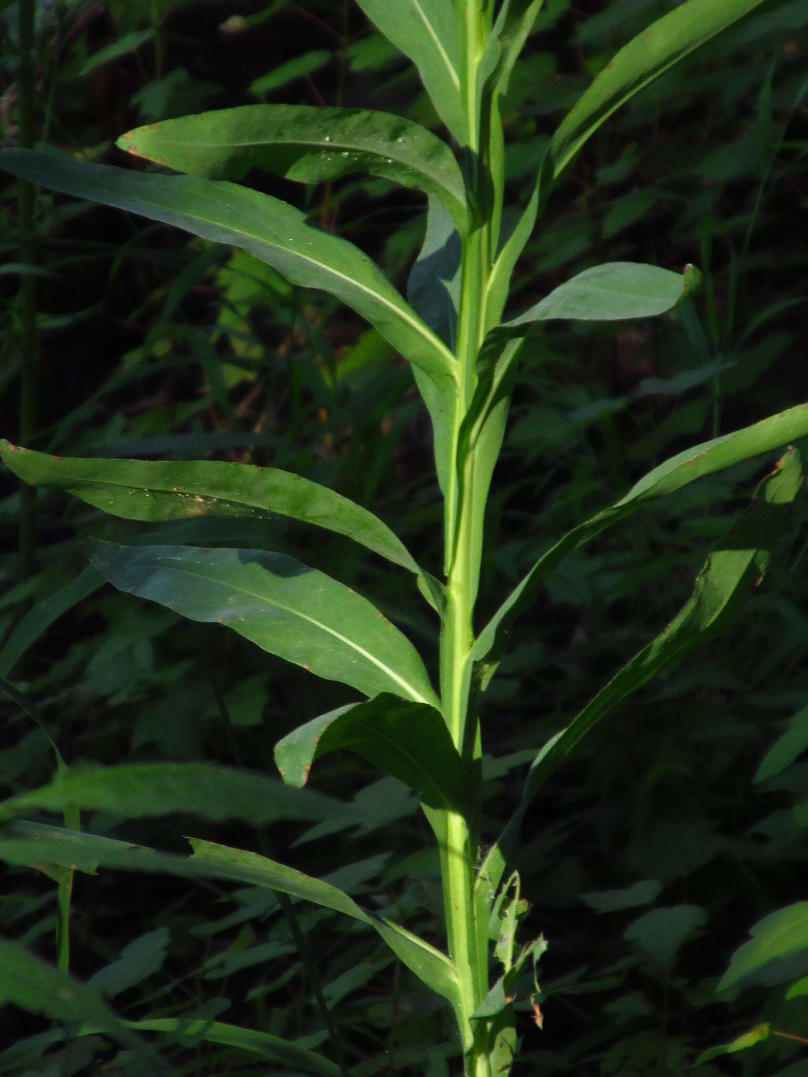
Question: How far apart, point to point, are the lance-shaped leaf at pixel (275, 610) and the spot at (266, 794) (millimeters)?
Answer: 146 mm.

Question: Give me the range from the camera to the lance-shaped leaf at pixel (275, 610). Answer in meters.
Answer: 0.442 m.

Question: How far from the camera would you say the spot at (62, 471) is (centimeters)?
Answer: 43.5 cm.

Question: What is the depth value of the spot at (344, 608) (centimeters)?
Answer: 44.3 cm.

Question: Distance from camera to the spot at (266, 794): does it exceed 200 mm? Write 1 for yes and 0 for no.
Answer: 1

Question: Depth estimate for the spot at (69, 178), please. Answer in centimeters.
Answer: 43.7 cm.

